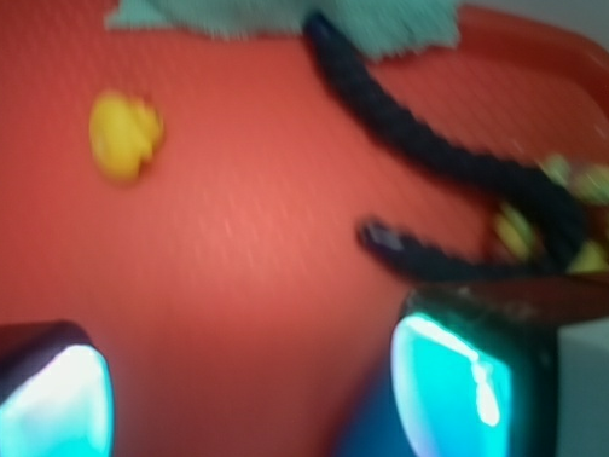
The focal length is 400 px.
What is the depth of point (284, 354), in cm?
16.7
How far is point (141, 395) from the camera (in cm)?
16.1
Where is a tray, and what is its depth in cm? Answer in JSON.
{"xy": [249, 248], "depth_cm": 17.4}
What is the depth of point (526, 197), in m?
0.17
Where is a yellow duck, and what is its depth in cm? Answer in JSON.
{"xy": [123, 132], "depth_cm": 15.8}
